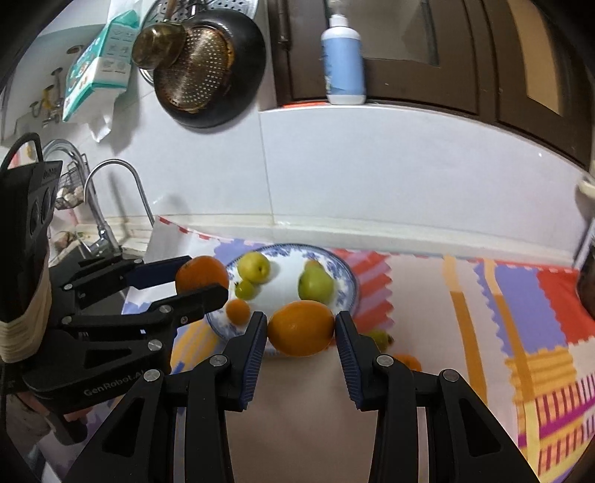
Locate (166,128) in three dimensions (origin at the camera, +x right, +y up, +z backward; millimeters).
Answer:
(-263, 248, -341)

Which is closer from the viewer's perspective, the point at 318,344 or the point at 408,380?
the point at 408,380

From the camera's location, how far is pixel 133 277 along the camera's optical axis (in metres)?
0.133

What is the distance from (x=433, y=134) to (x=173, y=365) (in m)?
0.460

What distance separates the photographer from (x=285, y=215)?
39.7 cm

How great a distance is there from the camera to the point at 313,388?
0.205 m

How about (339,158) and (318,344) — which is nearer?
(318,344)

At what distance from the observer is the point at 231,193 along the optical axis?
15.65 inches

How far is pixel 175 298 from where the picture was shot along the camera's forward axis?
0.385 feet

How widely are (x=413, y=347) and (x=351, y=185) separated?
24.4 centimetres

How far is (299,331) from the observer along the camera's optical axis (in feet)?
0.359

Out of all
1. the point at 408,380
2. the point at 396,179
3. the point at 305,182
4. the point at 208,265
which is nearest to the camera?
the point at 408,380

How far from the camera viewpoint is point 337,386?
204mm

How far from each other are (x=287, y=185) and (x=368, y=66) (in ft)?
0.825

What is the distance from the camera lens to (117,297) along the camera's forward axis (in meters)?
0.367

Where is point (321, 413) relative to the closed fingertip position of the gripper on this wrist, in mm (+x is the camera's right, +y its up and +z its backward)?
(19, -115, -53)

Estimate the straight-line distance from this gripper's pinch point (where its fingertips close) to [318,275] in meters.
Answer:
0.154

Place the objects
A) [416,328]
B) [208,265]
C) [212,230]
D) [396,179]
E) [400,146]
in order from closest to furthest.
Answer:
1. [208,265]
2. [416,328]
3. [400,146]
4. [396,179]
5. [212,230]

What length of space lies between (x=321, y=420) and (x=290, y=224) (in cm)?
31.0

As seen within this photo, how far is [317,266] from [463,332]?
9.02 inches

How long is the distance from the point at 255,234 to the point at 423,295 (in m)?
0.306

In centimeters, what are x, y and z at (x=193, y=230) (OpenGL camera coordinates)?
(-22.3, 5.2, -44.0)

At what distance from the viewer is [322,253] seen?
374mm

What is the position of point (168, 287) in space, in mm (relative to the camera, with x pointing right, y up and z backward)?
(-234, -57, -353)

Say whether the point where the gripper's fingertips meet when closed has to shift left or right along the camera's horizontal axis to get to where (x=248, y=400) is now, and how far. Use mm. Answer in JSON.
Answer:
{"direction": "left", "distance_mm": 19}

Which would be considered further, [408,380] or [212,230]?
[212,230]

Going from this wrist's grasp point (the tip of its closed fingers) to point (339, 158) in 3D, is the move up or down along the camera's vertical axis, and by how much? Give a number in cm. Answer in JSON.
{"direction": "up", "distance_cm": 17.9}
